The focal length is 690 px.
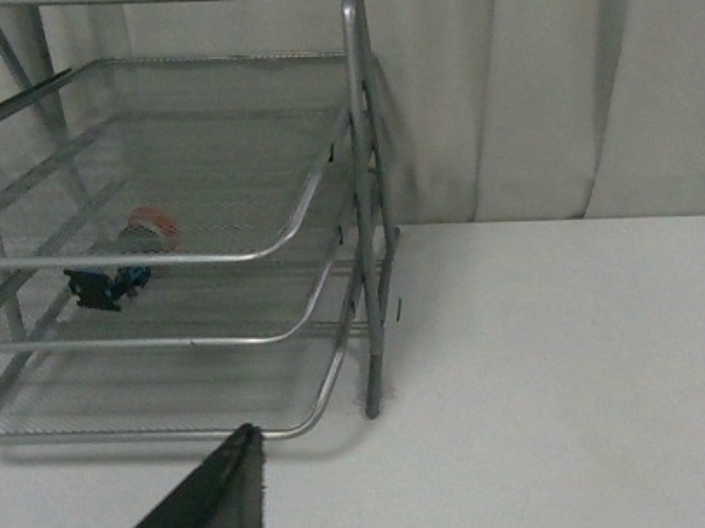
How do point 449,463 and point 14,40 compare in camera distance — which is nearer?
point 449,463

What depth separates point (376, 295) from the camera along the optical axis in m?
0.513

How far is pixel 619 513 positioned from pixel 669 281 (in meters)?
0.276

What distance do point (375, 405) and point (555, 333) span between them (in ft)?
0.547

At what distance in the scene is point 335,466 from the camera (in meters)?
0.448

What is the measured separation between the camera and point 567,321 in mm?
560

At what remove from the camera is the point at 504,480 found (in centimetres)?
42.3

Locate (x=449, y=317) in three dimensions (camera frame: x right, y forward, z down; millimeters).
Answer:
(82, 576, 45)

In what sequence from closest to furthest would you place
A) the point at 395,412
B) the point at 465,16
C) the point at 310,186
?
the point at 310,186
the point at 395,412
the point at 465,16

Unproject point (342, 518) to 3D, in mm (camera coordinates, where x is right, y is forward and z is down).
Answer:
(-6, 411, 152)

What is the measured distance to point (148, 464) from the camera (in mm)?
468

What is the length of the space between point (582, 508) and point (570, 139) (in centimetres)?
38.2

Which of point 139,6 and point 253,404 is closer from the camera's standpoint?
point 253,404

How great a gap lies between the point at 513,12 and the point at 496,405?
34.7 cm

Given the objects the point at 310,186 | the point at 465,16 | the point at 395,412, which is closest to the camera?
the point at 310,186

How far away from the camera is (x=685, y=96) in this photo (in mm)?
624

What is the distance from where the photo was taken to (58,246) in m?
0.457

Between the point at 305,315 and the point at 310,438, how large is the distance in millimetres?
104

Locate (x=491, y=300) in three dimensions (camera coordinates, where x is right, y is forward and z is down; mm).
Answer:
(121, 594, 32)

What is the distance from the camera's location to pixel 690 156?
65.6 centimetres

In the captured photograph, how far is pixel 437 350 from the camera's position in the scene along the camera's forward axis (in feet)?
1.775

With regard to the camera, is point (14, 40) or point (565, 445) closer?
point (565, 445)

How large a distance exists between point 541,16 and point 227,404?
421mm
